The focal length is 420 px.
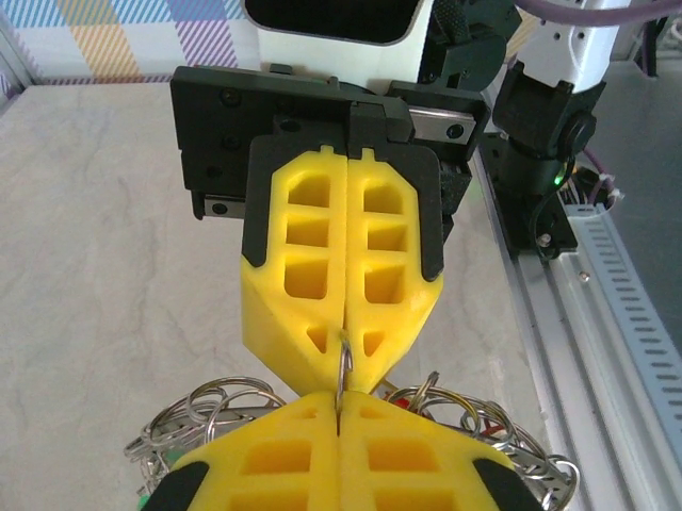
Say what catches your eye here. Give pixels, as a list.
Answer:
- keyring (343, 367)

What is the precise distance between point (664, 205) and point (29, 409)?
2.197 ft

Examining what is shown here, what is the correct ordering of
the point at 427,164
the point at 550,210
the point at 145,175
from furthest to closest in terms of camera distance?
the point at 145,175
the point at 550,210
the point at 427,164

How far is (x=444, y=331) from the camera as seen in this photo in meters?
0.385

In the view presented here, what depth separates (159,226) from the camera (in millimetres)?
485

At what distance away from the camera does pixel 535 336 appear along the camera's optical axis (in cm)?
37.7

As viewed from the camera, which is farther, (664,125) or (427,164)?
(664,125)

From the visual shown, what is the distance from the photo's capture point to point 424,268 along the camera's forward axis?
0.103m

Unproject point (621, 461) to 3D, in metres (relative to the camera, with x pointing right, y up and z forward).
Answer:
(0.216, -0.154, 0.311)

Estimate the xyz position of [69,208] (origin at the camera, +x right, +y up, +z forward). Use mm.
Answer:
(-327, 60, 512)

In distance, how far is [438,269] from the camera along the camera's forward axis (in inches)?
4.08

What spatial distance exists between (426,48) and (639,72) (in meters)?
0.630

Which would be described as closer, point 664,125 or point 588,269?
point 588,269

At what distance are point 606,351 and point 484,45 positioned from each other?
0.296 metres

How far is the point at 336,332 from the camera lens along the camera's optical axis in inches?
3.72

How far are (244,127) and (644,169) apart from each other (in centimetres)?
55.3

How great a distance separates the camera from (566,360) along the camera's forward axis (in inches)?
14.26

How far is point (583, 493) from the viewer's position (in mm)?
300
